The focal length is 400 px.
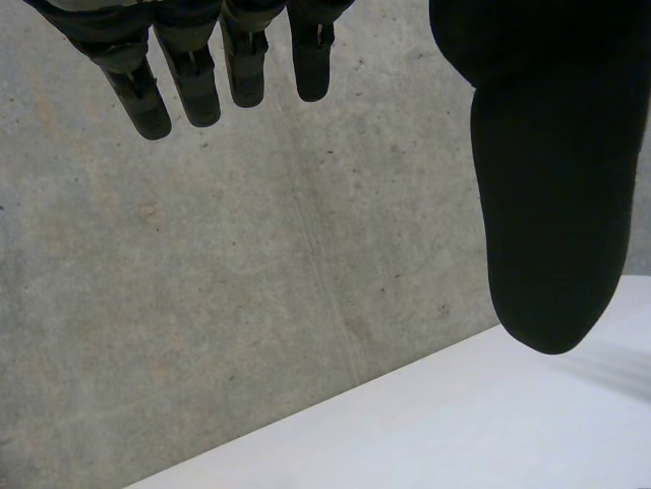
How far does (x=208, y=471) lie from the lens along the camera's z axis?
603mm

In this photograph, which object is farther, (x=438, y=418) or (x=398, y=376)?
(x=398, y=376)

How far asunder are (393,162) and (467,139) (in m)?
0.178

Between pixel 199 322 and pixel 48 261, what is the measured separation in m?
0.245

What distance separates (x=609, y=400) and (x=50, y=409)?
0.807 m

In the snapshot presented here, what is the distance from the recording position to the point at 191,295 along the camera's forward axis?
0.661 meters

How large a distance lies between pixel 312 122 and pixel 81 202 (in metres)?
0.402

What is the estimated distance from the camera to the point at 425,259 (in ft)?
2.559

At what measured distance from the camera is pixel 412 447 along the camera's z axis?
0.528 m

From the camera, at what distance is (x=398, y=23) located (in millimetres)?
769

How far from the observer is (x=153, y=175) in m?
0.645

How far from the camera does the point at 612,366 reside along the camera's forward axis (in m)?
0.601

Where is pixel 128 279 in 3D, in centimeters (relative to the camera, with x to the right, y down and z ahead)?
(-31.6, 5.1, 63.5)

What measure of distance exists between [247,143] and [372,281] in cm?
33.6

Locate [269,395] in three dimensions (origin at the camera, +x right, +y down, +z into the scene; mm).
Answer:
(-100, 258, 695)

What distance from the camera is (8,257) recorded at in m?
0.590

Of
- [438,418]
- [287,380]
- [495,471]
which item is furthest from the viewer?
[287,380]

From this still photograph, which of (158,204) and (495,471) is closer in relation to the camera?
(495,471)

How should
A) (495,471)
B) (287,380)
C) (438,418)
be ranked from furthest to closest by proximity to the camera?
(287,380)
(438,418)
(495,471)

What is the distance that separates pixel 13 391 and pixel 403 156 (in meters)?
0.751

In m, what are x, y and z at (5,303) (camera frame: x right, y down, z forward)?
(-0.478, 0.082, 0.590)

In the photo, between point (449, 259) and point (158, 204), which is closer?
point (158, 204)

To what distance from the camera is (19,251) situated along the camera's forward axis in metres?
0.595
